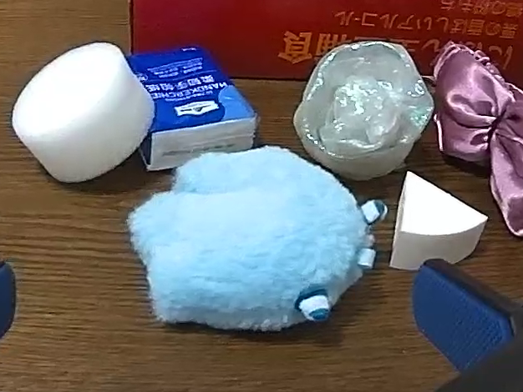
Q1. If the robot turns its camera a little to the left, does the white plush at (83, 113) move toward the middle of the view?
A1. yes

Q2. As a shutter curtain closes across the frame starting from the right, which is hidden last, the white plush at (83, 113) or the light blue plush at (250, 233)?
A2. the white plush

